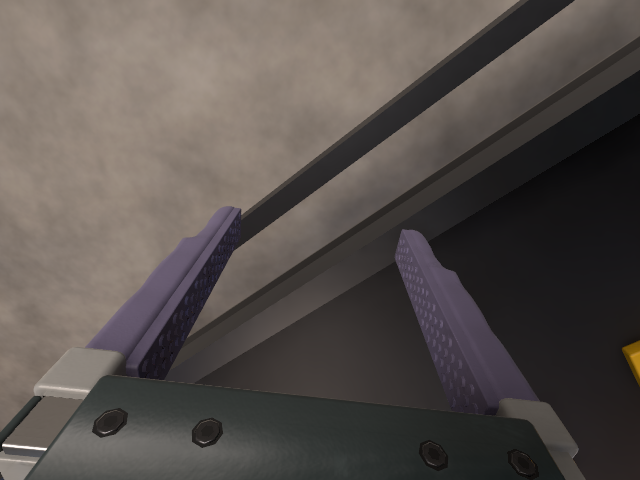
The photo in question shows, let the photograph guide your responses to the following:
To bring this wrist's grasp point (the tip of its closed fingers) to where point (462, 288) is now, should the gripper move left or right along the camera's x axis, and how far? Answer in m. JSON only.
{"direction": "right", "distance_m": 0.053}

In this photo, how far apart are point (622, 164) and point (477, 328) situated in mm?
174

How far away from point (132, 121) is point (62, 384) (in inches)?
42.62

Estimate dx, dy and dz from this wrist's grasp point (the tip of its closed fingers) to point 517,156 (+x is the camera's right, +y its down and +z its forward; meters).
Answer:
(0.103, -0.040, 0.002)

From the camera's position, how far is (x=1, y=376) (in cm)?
144.2

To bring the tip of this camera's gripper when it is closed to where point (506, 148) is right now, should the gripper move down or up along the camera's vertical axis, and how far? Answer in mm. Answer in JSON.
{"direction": "up", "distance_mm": 46}

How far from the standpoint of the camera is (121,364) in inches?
2.82

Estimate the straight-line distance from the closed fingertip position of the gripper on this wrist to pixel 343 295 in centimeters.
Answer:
8.4

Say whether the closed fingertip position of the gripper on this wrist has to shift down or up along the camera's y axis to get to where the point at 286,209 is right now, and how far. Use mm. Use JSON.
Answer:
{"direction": "up", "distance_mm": 68}

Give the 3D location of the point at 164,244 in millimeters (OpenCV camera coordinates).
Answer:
(-539, 16, 1131)

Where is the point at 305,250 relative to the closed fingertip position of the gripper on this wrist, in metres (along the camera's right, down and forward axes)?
(-0.050, 0.040, 0.964)

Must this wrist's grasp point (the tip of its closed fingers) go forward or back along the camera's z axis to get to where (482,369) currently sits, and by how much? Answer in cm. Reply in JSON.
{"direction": "back", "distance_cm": 8.2}

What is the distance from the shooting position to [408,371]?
0.891 ft

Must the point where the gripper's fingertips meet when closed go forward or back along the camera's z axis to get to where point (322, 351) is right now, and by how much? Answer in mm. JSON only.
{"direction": "forward", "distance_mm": 95}

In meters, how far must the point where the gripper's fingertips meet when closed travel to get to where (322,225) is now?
0.92

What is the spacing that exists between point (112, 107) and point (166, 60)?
0.22 meters

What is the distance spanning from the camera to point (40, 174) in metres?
1.03

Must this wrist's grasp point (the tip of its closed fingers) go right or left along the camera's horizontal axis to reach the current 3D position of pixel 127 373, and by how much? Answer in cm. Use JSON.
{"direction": "left", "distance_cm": 4.4}

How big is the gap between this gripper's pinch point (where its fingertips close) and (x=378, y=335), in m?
0.12

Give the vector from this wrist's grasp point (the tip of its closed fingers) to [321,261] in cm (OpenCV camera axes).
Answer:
(0.1, 1.8, 4.9)
